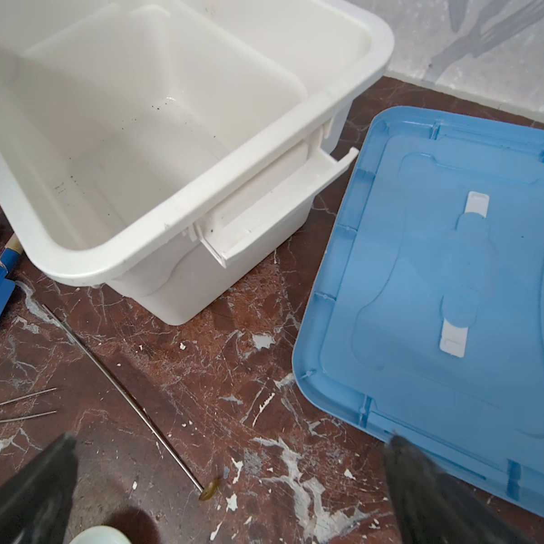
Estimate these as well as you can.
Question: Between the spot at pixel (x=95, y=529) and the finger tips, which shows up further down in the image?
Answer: the spot at pixel (x=95, y=529)

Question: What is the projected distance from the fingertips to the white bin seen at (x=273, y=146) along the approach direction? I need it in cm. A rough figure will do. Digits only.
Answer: 12

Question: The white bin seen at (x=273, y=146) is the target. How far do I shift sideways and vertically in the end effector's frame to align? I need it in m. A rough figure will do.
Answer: right by 0.03 and up by 0.07

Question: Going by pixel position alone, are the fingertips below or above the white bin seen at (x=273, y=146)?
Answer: below

